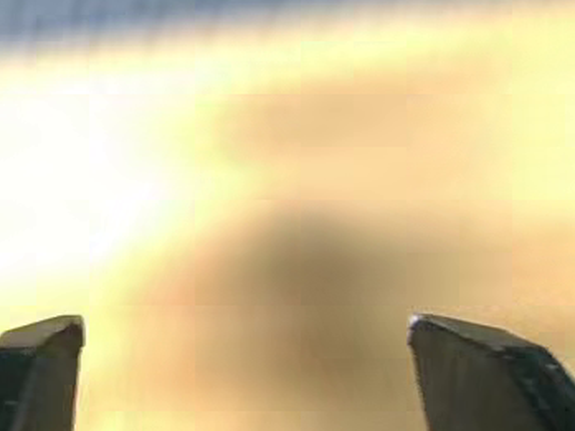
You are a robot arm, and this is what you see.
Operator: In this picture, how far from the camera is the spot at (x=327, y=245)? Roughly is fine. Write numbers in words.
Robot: Twenty-three centimetres
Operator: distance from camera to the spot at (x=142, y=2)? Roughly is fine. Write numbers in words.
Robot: Twenty-five centimetres
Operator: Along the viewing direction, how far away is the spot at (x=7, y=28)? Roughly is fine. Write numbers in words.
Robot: Twenty-five centimetres
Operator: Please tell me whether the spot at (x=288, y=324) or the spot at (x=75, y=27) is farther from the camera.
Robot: The spot at (x=75, y=27)
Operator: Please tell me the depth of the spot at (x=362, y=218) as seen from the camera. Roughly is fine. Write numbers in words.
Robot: Twenty-three centimetres
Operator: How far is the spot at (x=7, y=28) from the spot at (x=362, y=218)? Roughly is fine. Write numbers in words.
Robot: Sixteen centimetres
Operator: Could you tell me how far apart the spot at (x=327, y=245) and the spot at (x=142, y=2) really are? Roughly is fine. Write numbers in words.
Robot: Twelve centimetres
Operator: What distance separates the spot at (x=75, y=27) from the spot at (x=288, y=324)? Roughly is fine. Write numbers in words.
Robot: Fifteen centimetres
